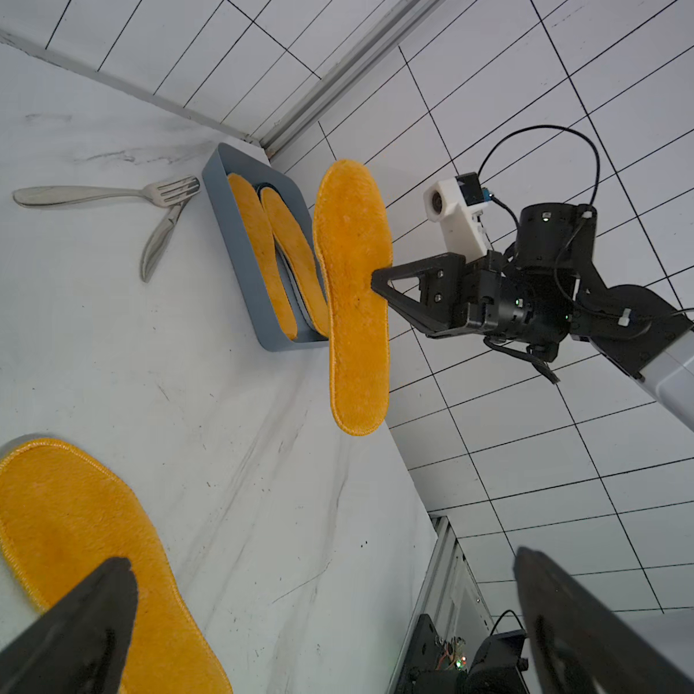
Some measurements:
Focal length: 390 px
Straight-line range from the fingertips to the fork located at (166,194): 44 cm.
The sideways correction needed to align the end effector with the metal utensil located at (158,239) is 16 cm to the left.
